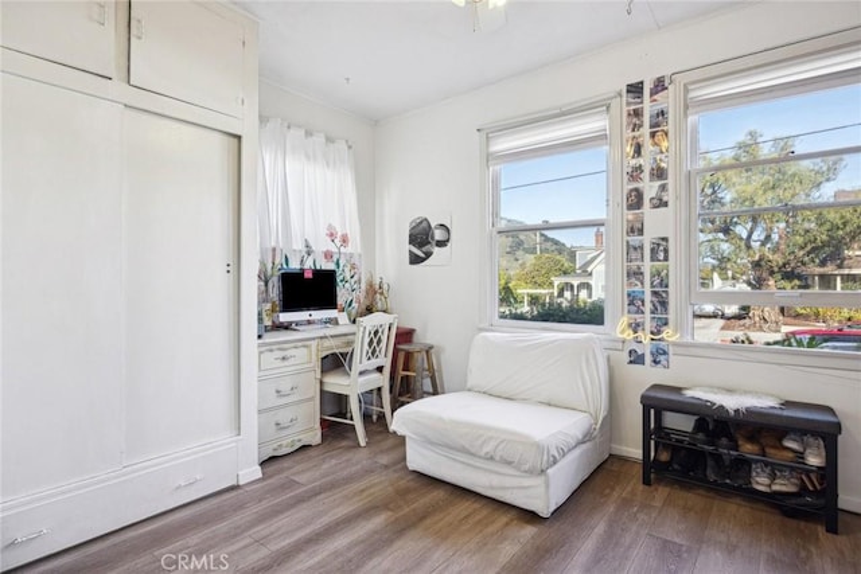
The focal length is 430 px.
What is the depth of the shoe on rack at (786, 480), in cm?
220.5
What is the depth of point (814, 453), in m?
2.121
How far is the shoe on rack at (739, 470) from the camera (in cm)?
241.0
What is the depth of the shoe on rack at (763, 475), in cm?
227.0
